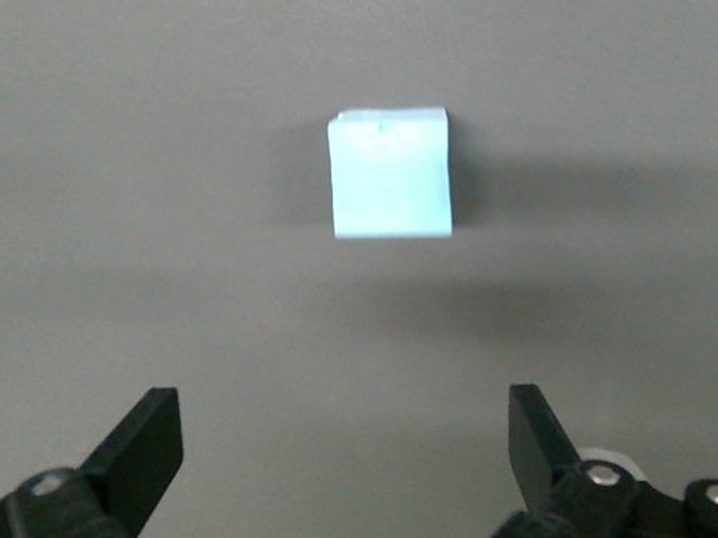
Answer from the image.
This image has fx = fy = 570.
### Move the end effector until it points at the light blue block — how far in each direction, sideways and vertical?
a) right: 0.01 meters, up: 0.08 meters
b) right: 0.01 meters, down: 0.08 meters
a) right: 0.01 meters, up: 0.08 meters

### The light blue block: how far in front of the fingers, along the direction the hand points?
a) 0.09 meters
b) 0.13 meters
b) 0.13 meters

